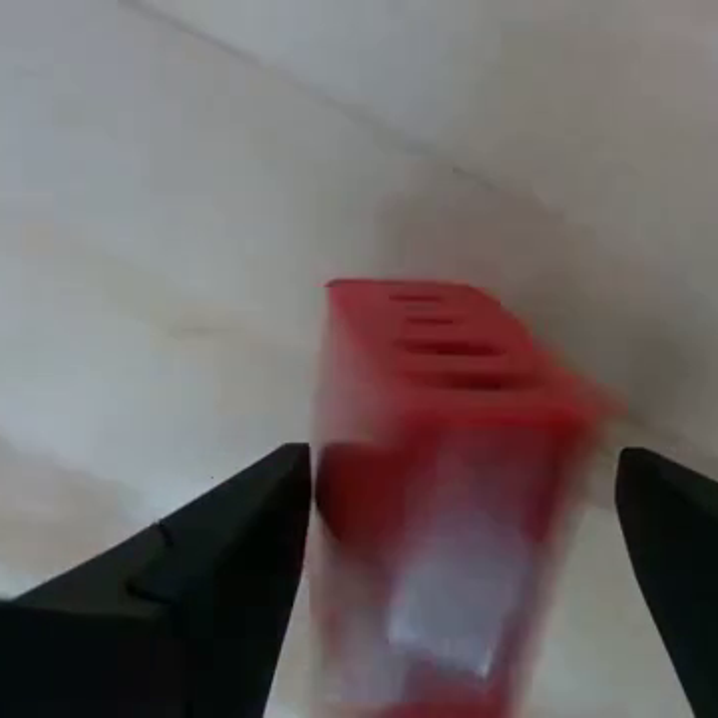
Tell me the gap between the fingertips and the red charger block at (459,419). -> 3.8 cm.
